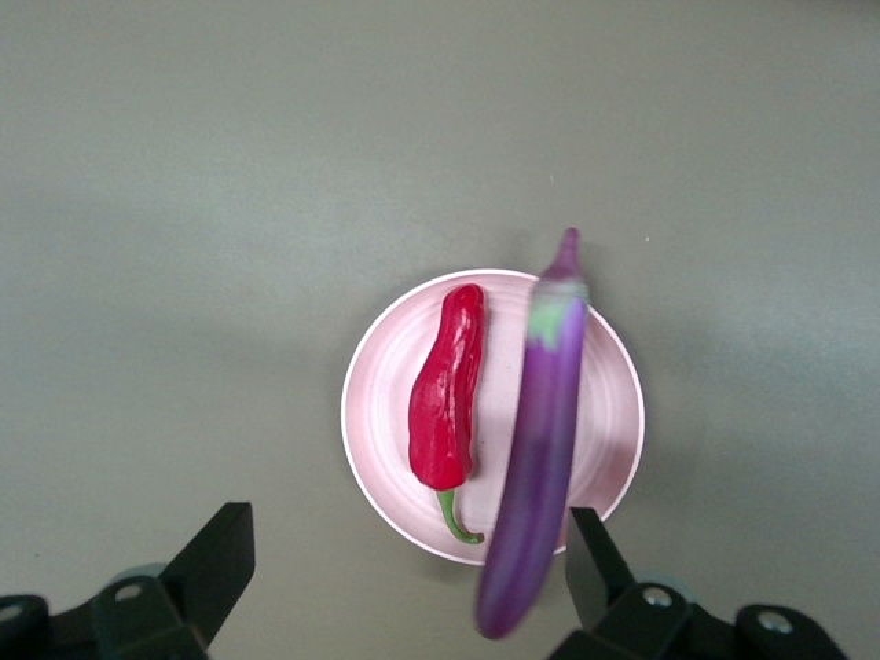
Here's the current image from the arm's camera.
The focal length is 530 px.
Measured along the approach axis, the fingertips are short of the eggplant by 148 millimetres.
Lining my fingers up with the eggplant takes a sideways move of 64 millimetres right.
